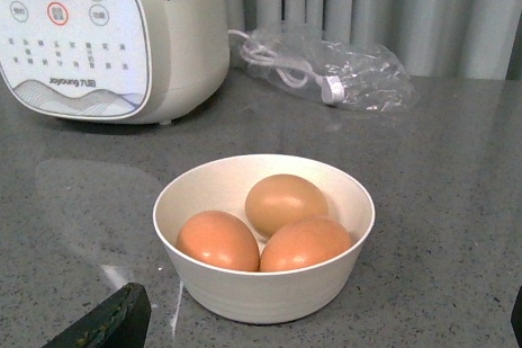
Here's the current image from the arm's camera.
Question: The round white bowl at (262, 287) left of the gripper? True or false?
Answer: true

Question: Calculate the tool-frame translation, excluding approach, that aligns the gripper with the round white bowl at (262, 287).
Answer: left by 19 mm / down by 66 mm

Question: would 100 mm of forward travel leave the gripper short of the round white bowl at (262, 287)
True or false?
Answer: false

